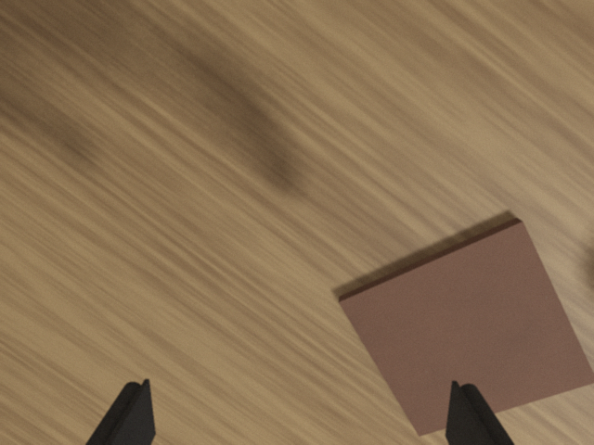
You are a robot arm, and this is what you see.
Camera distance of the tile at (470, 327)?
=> 217 millimeters
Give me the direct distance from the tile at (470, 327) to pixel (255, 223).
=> 140 millimeters
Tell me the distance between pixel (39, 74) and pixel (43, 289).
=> 146 millimeters
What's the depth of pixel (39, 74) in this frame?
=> 220 millimeters
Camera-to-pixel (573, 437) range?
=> 237 millimeters
